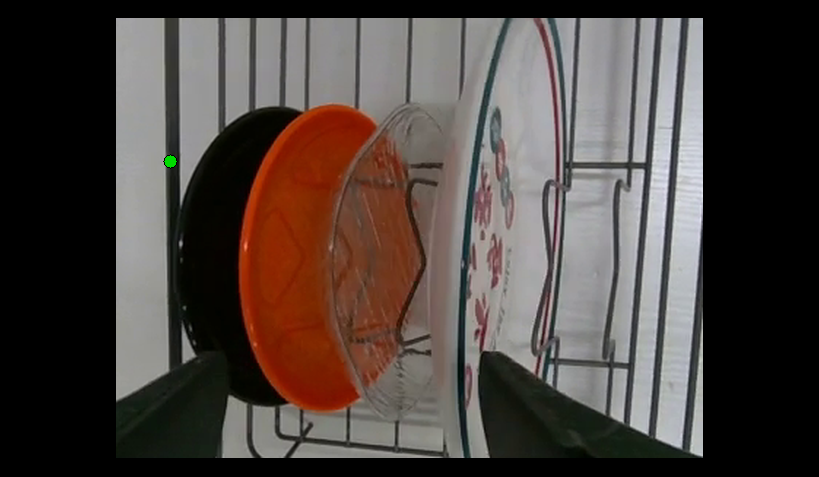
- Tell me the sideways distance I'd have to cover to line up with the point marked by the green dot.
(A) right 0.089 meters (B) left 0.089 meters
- B
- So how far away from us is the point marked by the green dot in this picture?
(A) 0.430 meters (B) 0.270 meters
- B
